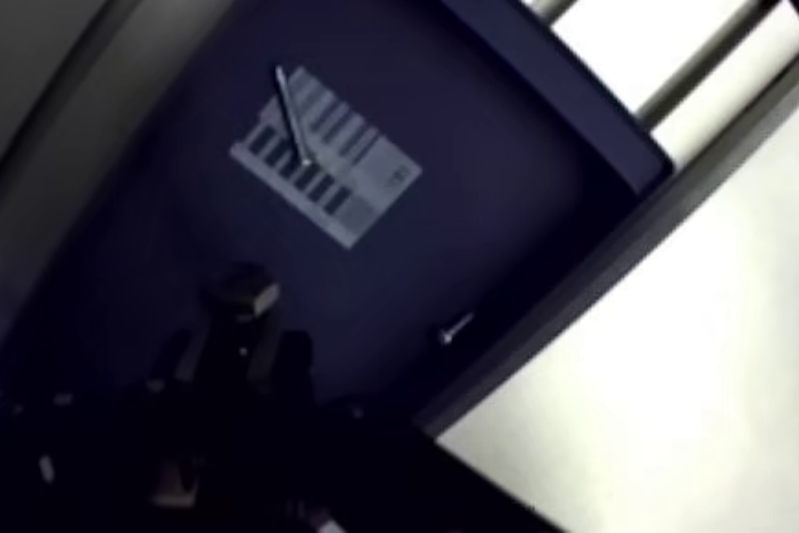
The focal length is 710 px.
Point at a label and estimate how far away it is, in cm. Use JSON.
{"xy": [342, 190], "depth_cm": 22.1}
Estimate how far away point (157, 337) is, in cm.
24.4
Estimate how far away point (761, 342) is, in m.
0.242
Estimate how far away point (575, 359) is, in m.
0.243
